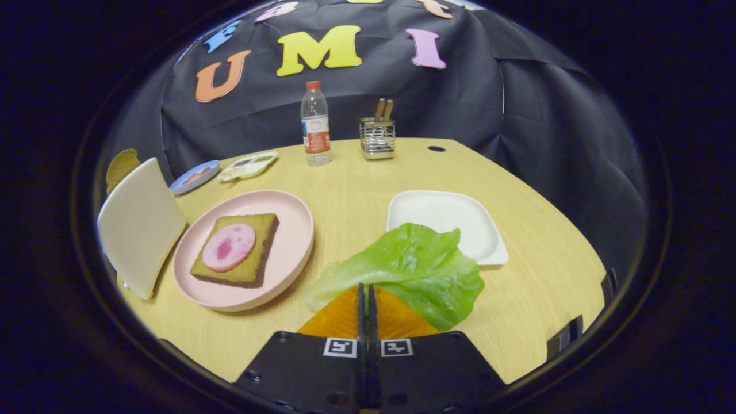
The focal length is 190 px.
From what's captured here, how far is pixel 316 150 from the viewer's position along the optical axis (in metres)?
0.391

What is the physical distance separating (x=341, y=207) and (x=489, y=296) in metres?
0.232

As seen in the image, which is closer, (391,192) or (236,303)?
(236,303)

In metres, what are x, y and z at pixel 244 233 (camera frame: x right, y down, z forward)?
(-0.157, 0.031, 0.185)

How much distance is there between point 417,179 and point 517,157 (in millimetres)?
681

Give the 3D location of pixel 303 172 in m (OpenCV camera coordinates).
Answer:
(-0.158, -0.100, 0.392)

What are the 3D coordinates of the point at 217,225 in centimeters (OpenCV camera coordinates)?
(-22.7, 2.3, 19.6)

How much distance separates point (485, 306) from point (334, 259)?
6.42 inches

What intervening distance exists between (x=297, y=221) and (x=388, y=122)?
308 mm

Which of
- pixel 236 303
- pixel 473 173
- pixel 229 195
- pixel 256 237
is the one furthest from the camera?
pixel 473 173

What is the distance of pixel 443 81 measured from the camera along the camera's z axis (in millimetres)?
582

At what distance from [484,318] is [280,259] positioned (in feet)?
0.707

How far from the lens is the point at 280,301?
13.9 centimetres

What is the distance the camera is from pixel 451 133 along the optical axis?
29.51 inches

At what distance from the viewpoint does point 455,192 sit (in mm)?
312

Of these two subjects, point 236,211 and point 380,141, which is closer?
point 236,211

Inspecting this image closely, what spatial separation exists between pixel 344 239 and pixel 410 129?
2.365 feet

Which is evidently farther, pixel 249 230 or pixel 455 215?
pixel 455 215

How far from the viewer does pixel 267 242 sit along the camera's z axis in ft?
0.604

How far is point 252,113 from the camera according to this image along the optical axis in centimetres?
53.6

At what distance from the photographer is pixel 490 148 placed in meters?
0.760

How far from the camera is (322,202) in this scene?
28.2 centimetres

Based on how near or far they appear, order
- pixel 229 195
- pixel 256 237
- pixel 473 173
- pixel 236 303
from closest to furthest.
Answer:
pixel 236 303 < pixel 256 237 < pixel 229 195 < pixel 473 173
